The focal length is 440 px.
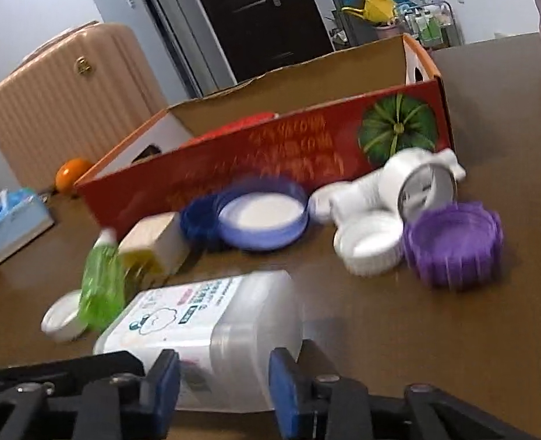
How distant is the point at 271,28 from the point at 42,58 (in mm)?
4416

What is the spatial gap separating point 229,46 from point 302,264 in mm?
4923

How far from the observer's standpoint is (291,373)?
113 mm

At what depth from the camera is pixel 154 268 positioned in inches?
12.17

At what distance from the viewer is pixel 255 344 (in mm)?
150

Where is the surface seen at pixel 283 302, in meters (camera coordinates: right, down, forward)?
(0.006, 0.034, 0.177)

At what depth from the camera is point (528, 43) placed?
53.8 centimetres

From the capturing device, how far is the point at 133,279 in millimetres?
314

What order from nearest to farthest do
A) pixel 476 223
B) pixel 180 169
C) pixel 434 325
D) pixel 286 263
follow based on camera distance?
pixel 434 325 < pixel 476 223 < pixel 286 263 < pixel 180 169

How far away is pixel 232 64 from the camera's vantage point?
190.04 inches

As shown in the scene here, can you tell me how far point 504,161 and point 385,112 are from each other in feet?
0.326

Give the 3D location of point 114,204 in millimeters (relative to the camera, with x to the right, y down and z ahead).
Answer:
(-142, -16, 379)

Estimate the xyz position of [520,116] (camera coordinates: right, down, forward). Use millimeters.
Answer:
(231, -97, 342)

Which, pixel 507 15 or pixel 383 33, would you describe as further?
pixel 383 33

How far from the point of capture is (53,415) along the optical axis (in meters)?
0.083

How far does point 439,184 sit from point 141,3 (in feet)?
12.079

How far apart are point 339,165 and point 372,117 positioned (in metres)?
0.045

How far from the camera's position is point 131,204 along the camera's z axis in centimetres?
37.6

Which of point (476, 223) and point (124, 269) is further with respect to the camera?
point (124, 269)

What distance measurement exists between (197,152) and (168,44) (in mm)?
3718

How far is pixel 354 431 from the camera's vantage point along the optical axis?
0.255ft

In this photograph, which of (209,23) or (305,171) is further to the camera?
(209,23)

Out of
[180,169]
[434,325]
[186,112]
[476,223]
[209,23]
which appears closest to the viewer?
[434,325]
